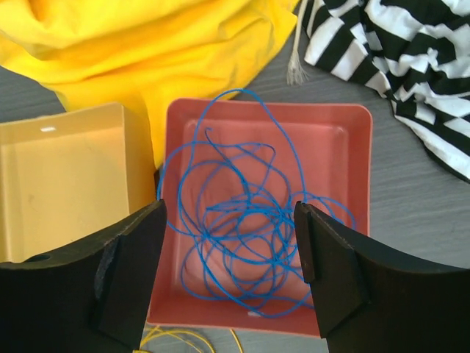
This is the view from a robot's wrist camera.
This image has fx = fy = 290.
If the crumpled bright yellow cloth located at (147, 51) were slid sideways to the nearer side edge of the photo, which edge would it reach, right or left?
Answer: Left.
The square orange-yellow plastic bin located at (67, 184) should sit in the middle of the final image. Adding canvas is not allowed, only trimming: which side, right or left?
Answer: Right.
